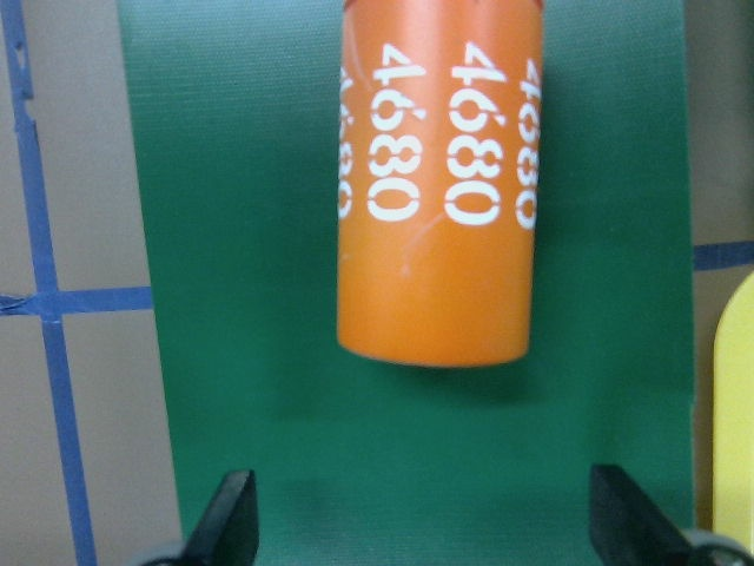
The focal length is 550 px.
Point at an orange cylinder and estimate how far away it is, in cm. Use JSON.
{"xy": [441, 76], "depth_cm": 11.0}
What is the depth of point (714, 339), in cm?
18.4
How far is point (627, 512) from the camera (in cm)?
12.2
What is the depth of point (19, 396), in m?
0.247
